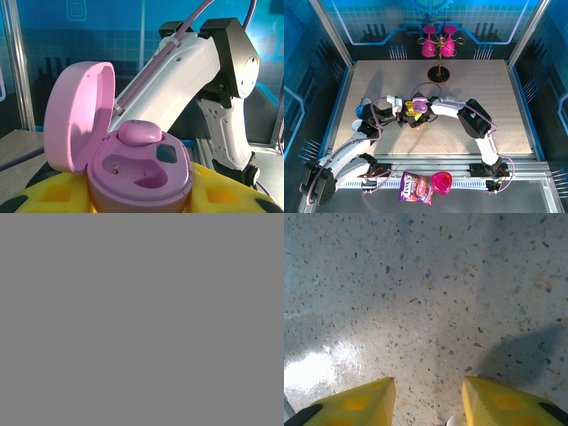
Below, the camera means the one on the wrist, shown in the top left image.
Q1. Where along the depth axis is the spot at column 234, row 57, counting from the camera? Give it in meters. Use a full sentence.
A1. Seen from the camera, the spot at column 234, row 57 lies at a depth of 0.219 meters.

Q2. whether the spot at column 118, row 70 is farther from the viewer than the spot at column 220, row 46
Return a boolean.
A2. true

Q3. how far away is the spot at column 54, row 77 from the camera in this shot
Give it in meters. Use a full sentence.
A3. From where the picture was taken, the spot at column 54, row 77 is about 0.796 meters away.

